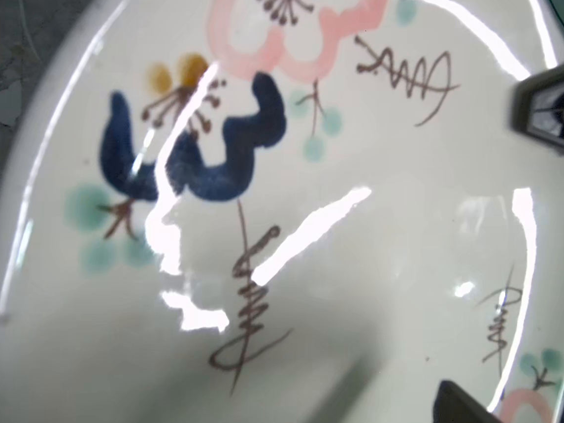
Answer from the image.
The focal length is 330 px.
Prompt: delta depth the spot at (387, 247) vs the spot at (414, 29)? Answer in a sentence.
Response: The gap is 2.1 centimetres.

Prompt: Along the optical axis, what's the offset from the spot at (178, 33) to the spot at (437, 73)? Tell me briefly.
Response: 5.0 centimetres.

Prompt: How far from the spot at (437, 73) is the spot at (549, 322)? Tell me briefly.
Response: Around 12.1 centimetres, point to point.

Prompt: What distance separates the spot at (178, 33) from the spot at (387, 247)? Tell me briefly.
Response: Around 9.7 centimetres, point to point.

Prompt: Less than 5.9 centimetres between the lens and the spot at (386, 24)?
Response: No

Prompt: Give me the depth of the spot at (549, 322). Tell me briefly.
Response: 15.5 centimetres, roughly.

